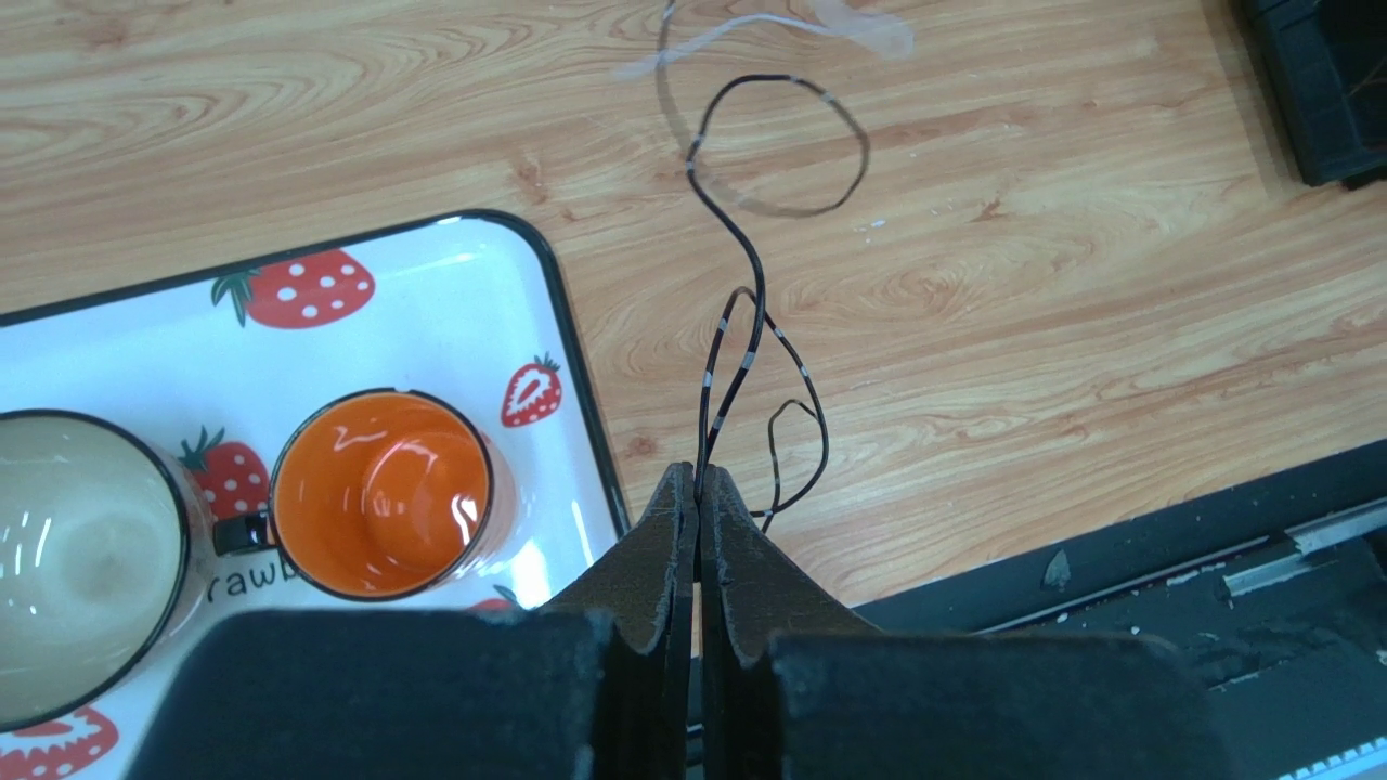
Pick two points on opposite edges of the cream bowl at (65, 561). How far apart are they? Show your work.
Actual span ≈ 11.5 cm
Opposite edges: (94, 419), (94, 697)
Span in pixels = 697 − 419 = 278 px
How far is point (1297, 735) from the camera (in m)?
0.389
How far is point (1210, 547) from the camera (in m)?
0.427
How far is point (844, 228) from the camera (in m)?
0.427
